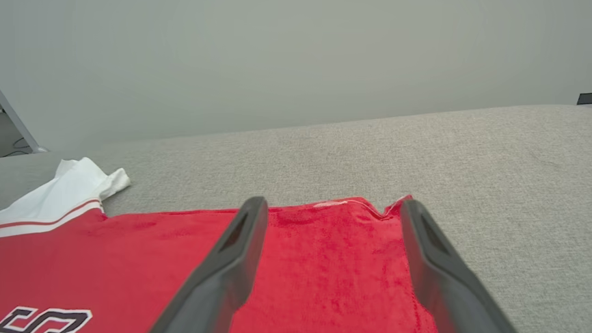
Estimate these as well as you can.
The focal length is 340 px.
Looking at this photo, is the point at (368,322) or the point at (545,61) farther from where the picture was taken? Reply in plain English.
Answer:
The point at (545,61) lies farther out.
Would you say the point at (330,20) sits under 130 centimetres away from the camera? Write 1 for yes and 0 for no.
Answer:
1
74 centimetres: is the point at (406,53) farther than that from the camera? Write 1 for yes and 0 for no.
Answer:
0
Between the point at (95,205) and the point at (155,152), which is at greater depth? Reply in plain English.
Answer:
The point at (155,152) is farther.
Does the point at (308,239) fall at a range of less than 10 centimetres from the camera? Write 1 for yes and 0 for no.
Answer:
0
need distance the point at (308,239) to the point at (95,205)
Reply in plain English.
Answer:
They're about 20 centimetres apart.
